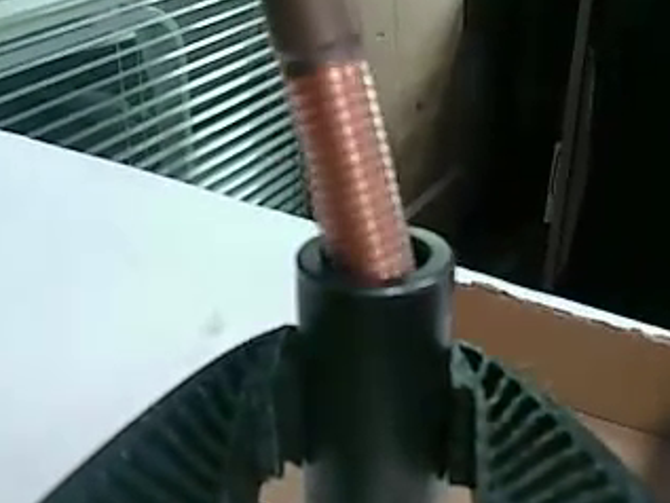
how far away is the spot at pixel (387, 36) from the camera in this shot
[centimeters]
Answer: 138.6 centimeters.
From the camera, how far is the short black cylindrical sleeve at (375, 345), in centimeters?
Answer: 13.4 centimeters.
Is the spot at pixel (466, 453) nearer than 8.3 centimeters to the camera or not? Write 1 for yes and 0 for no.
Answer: 0
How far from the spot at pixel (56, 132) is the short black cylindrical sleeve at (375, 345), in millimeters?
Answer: 962 millimeters.
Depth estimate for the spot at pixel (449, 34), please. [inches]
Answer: 61.5 inches.
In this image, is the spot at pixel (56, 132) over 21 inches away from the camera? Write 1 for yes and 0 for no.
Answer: 1
